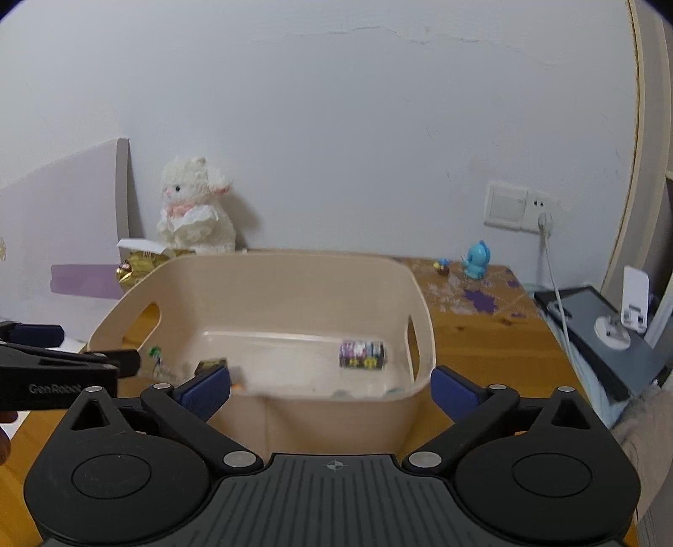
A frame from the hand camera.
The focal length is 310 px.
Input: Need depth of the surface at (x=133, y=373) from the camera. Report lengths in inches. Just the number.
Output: 6.6
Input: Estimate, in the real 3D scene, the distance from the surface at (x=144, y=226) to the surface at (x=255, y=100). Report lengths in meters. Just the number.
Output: 0.407
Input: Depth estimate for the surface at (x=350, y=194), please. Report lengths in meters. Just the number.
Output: 0.583
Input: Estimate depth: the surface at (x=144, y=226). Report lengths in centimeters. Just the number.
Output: 65.6
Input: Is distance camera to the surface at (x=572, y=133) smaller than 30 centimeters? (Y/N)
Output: N
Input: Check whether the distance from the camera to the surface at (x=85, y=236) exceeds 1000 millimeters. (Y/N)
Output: N
